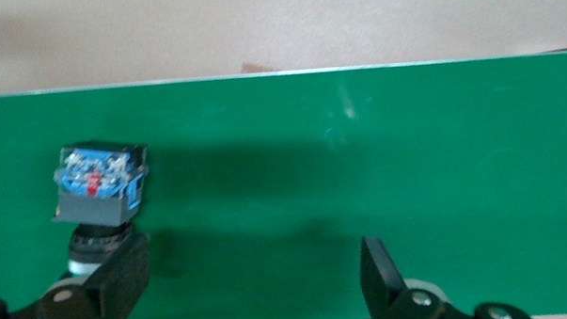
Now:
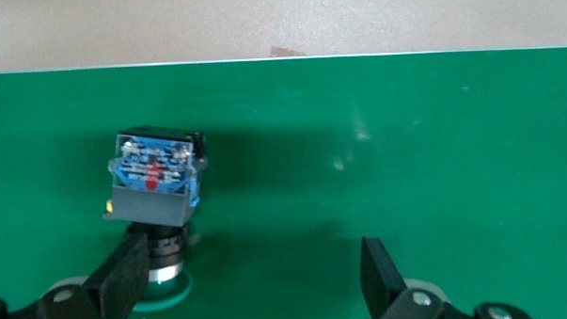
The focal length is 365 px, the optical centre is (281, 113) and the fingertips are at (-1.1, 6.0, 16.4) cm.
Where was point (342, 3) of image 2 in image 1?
[305, 22]
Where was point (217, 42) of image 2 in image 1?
[194, 61]
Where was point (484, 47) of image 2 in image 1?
[435, 59]
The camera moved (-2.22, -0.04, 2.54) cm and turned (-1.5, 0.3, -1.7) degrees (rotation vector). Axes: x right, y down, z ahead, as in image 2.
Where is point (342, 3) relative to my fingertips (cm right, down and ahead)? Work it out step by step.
Match in image 1: (305, 22)
Lens distortion: small
Corrected for the turn = (305, 22) rotated by (1.5, -0.3, 1.7) degrees = (306, 13)
Parallax in x = 306 - 342 = -36 px
Pixels from centre = 306 - 281 = 25 px
Depth = (focal length × move right - pixels from centre × move ahead) / parallax = (365 × (-2.22) - 25 × 2.54) / (-36) = (-810.3 - 63.5) / (-36) = -873.8 / (-36) = 24.3 cm
Right of the camera = (x - centre x) × depth / focal length = (342 - 281) × 24.3 / 365 = 4.1 cm
Down from the camera = (y - centre y) × depth / focal length = (3 - 113) × 24.3 / 365 = -7.3 cm
Offset = (right, down, depth) - fingertips = (4.1, -7.3, 24.3) - (-1.1, 6.0, 16.4) = (5.2, -13.3, 7.9) cm
Between the fingers? no
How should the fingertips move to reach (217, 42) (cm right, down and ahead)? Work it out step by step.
Match in image 1: (194, 61)
Lens distortion: small
Corrected for the turn = (194, 61) rotated by (1.5, -0.3, 1.7) degrees = (193, 49)
Parallax in x = 193 - 217 = -24 px
Pixels from centre = 193 - 281 = -88 px
Depth = (focal length × move right - pixels from centre × move ahead) / parallax = (365 × (-2.22) - (-88) × 2.54) / (-24) = (-810.3 - (-223.52)) / (-24) = -586.78 / (-24) = 24.4 cm
Right of the camera = (x - centre x) × depth / focal length = (217 - 281) × 24.4 / 365 = -4.3 cm
Down from the camera = (y - centre y) × depth / focal length = (42 - 113) × 24.4 / 365 = -4.7 cm
Offset = (right, down, depth) - fingertips = (-4.3, -4.7, 24.4) - (-1.1, 6.0, 16.4) = (-3.2, -10.7, 8.0) cm
Between the fingers? no
